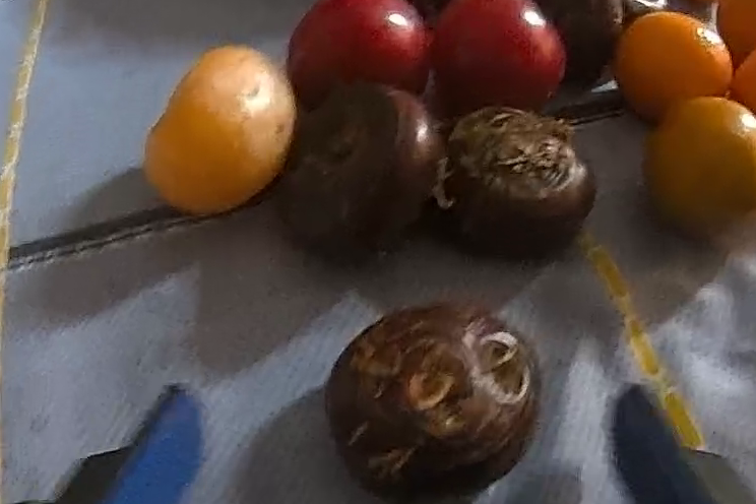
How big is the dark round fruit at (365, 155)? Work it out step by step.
Real span ≈ 4.0 cm
Opposite edges: (334, 255), (387, 87)
Span in the image = √((387 − 334)² + (255 − 87)²) = 176 px
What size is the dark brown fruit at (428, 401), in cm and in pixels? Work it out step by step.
Real span ≈ 4.1 cm
Opposite edges: (327, 417), (538, 385)
Span in the image = √((538 − 327)² + (417 − 385)²) = 213 px
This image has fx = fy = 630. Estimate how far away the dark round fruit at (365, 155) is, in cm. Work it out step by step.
Depth = focal length × real span / span in the image = 630 × 4.0 / 176 = 14.3 cm
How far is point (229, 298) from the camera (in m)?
0.15
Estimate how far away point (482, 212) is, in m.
0.14
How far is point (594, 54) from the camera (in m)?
0.18
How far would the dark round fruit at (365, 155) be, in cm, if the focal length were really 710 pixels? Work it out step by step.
Depth = focal length × real span / span in the image = 710 × 4.0 / 176 = 16.1 cm
